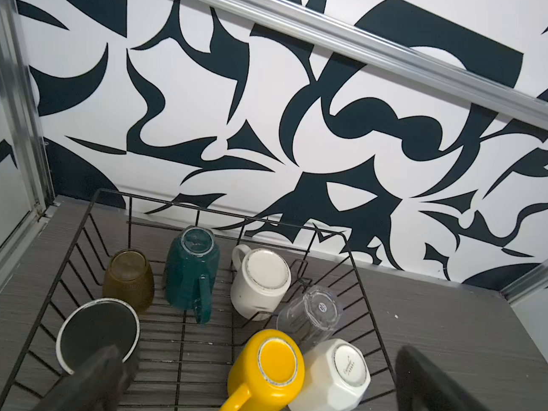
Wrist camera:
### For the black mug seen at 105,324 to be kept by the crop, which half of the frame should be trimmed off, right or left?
right

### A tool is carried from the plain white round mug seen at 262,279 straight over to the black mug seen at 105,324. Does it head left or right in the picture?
left

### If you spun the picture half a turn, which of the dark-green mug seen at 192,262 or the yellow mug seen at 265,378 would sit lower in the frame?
the dark-green mug

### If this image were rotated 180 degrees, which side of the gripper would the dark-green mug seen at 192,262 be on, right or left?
right

